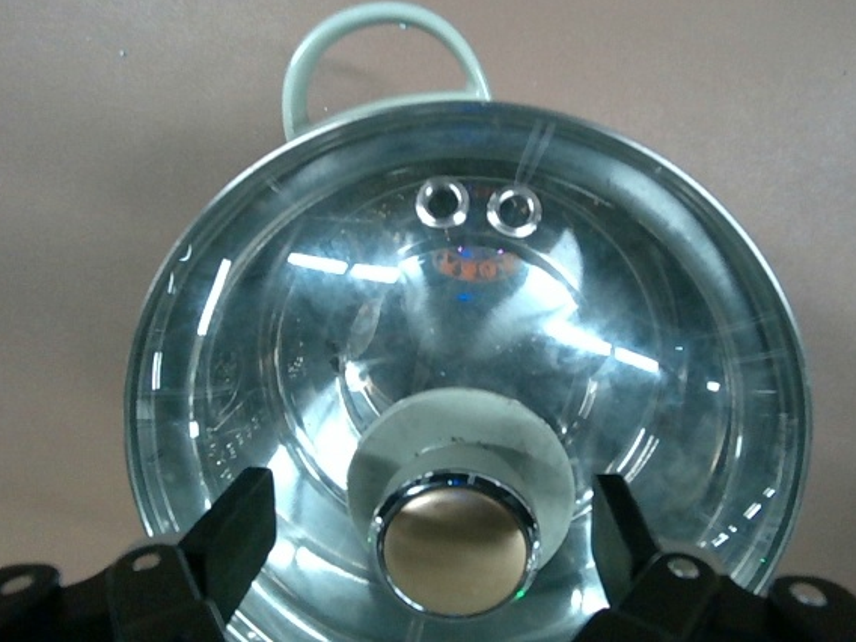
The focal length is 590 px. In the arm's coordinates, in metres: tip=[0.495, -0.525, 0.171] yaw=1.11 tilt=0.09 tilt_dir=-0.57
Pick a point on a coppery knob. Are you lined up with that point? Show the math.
Coppery knob: at (454, 552)
Going straight down, the gripper lands at: (433, 507)
Offset right in the picture ≈ 0.007 m
Offset up in the picture ≈ -0.002 m
Picture right, in the arm's axes = (cos(yaw), sin(yaw)) = (cos(1.11), sin(1.11)) = (0.445, 0.896)
Picture up, in the arm's axes = (-sin(yaw), cos(yaw)) = (-0.896, 0.445)
Move = offset right × picture right + offset up × picture up = 0.007 × (0.445, 0.896) + (-0.002) × (-0.896, 0.445) = (0.005, 0.005) m
Target = tip + move = (0.495, -0.525) + (0.005, 0.005) = (0.500, -0.520) m
Distance to move = √(0.005² + 0.005²) = 0.007 m
Lined up (within 0.02 m)? 0.007 < 0.02, so yes
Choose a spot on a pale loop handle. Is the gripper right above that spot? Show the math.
Pale loop handle: at (383, 47)
Going straight down, the gripper lands at: (433, 507)
Offset right in the picture ≈ -0.033 m
Offset up in the picture ≈ 0.160 m
Picture right, in the arm's axes = (cos(yaw), sin(yaw)) = (cos(1.11), sin(1.11)) = (0.445, 0.896)
Picture up, in the arm's axes = (-sin(yaw), cos(yaw)) = (-0.896, 0.445)
Move = offset right × picture right + offset up × picture up = -0.033 × (0.445, 0.896) + 0.160 × (-0.896, 0.445) = (-0.158, 0.042) m
Target = tip + move = (0.495, -0.525) + (-0.158, 0.042) = (0.337, -0.483) m
Distance to move = √((-0.158)² + 0.042²) = 0.163 m
Lined up (within 0.02 m)? 0.163 ≥ 0.02, so no
